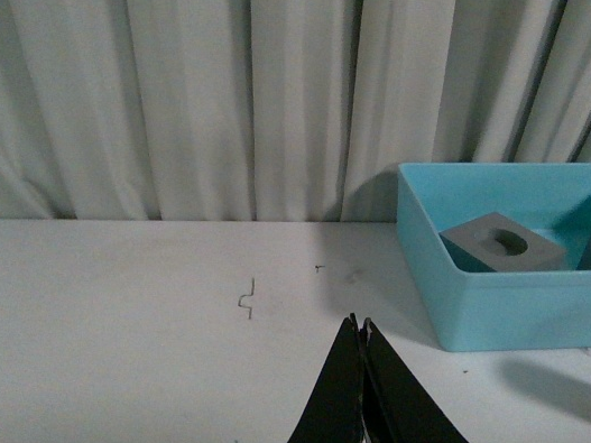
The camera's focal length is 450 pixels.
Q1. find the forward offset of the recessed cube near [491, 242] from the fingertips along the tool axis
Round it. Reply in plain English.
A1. Along where the gripper points, the separation between its tips and the recessed cube near [491, 242] is 13 inches.

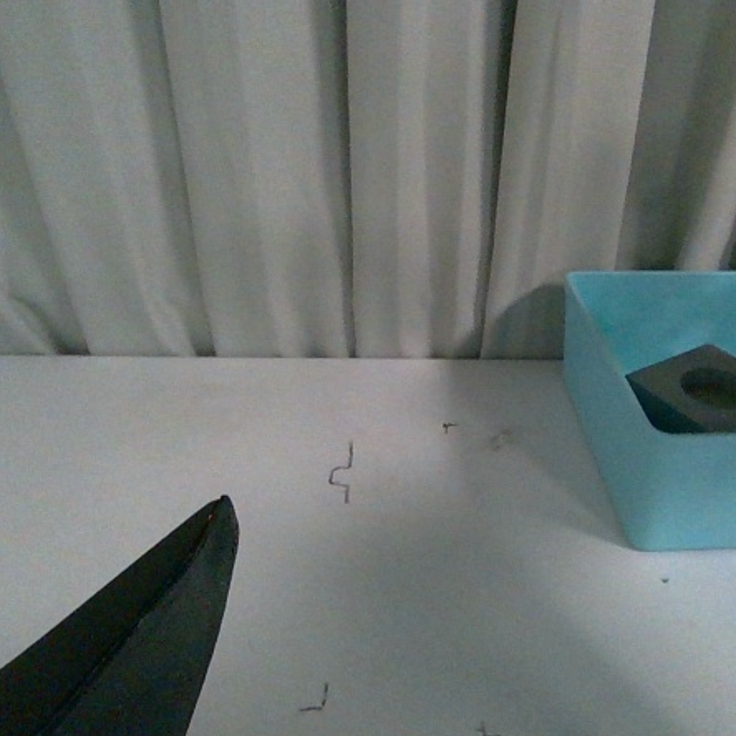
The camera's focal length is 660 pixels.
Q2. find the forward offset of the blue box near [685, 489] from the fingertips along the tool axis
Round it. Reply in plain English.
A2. Along where the gripper points, the separation between its tips and the blue box near [685, 489] is 9 inches.

